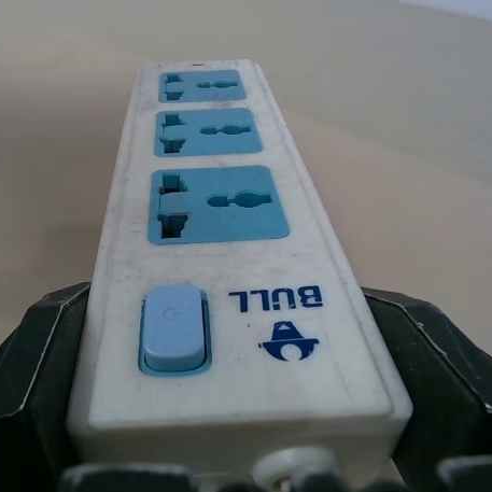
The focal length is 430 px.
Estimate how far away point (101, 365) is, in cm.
7.0
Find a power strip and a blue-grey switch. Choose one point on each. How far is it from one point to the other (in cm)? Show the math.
Power strip: at (234, 361), depth: about 7.0 cm
Blue-grey switch: at (172, 343), depth: about 6.9 cm
Gap across the image: about 1.0 cm
Depth gap = 7.0 - 6.9 = 0.1 cm
Distance = sqrt(gap across the image^2 + depth gap^2) = sqrt(1.0^2 + 0.1^2) = 1.0 cm
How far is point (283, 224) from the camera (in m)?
0.10
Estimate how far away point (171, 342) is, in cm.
7.0
